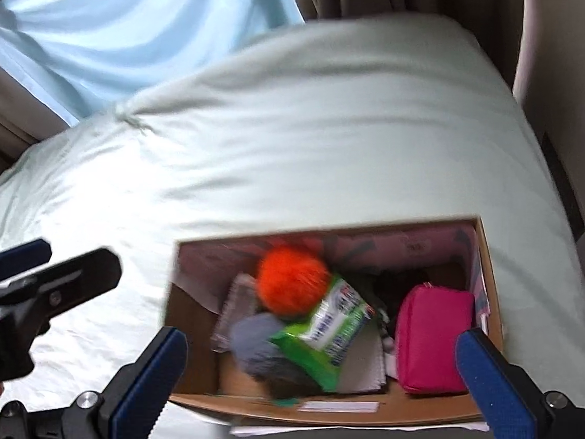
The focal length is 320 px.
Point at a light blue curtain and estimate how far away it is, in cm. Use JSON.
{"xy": [136, 4], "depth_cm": 67.0}
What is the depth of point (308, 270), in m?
0.29
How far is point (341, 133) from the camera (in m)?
0.47
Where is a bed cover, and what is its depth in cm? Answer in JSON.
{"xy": [344, 118], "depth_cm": 47.6}
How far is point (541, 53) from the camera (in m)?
0.49
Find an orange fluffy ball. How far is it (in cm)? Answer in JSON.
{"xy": [292, 279], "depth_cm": 28.9}
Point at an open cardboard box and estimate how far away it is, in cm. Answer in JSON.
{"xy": [422, 411], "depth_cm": 21.9}
